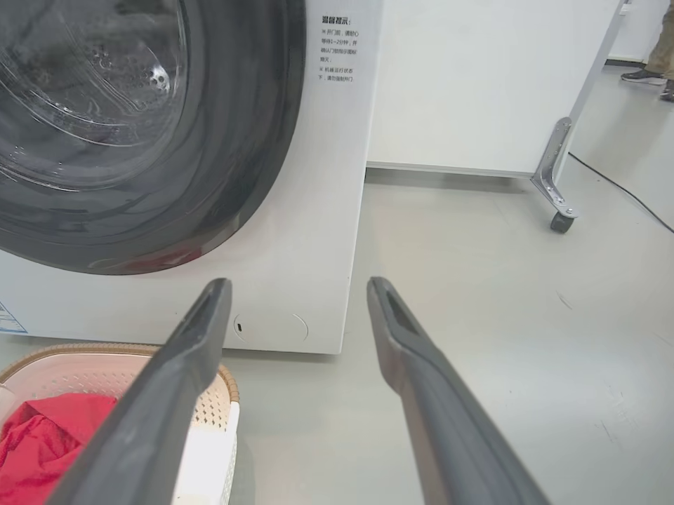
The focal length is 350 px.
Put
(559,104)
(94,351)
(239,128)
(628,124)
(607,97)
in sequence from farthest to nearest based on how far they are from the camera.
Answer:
(607,97), (628,124), (559,104), (94,351), (239,128)

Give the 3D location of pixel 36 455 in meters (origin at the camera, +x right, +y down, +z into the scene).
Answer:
(-0.304, 0.205, 0.304)

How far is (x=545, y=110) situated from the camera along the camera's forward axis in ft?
3.00

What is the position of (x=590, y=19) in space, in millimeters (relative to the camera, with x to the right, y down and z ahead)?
(547, -504, 797)

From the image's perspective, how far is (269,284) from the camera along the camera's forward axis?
1.453 ft

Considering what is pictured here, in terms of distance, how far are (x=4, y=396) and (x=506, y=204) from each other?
3.683 ft

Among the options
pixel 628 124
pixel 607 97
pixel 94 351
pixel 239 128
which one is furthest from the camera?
pixel 607 97

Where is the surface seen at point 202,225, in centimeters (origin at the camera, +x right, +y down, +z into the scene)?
(-13.9, -2.8, 35.2)

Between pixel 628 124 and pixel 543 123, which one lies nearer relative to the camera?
pixel 543 123

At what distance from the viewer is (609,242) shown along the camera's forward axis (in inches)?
34.86

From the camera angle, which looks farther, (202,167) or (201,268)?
(201,268)

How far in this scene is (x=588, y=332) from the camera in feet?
2.12

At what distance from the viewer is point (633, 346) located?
2.039 ft

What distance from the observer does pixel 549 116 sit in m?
0.92

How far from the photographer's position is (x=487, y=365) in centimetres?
57.2

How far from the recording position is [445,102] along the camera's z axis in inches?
35.51

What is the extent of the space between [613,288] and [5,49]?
40.73 inches

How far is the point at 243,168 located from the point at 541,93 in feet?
2.85

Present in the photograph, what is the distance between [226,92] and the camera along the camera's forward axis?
29.4 cm

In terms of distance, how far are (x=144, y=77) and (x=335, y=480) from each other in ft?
1.65

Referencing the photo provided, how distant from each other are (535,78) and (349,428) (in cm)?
89.2

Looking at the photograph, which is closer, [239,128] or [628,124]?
[239,128]

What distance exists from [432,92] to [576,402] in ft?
2.39
